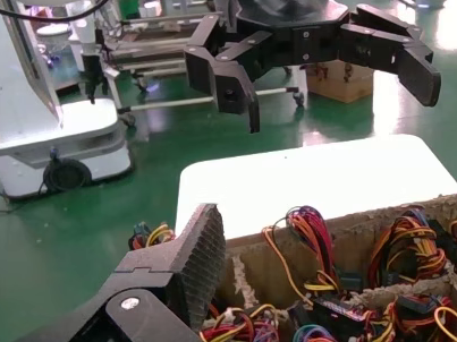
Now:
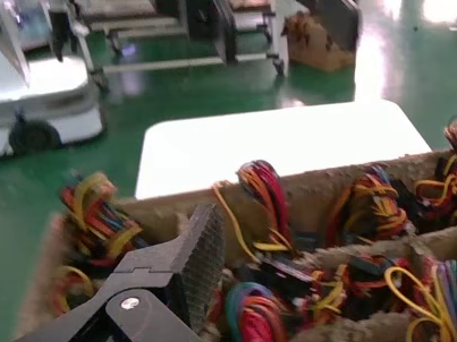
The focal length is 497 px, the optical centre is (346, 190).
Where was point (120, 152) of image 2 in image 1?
[147, 187]
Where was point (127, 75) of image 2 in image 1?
[152, 112]
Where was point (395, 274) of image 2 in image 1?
[441, 313]
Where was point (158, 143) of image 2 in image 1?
[194, 183]
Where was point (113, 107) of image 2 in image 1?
[140, 143]
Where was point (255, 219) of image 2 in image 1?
[303, 261]
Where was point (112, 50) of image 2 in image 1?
[138, 88]
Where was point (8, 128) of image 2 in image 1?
[43, 168]
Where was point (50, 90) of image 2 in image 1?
[82, 130]
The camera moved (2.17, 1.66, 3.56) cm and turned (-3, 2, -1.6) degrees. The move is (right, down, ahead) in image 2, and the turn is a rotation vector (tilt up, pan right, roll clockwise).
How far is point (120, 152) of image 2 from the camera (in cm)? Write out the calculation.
Same point in image 1: (147, 187)
Lens distortion: small
Corrected for the turn = (147, 187) rotated by (3, -2, 1.6) degrees = (127, 155)
Shift in x = 127 − 120 = 7 px, too small to triangulate
Estimated depth ≈ 234.3 cm
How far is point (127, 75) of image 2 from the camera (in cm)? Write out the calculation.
Same point in image 1: (152, 112)
Lens distortion: small
Corrected for the turn = (152, 112) rotated by (3, -2, 1.6) degrees = (132, 78)
Shift in x = 132 − 127 = 5 px, too small to triangulate
Estimated depth ≈ 305.7 cm
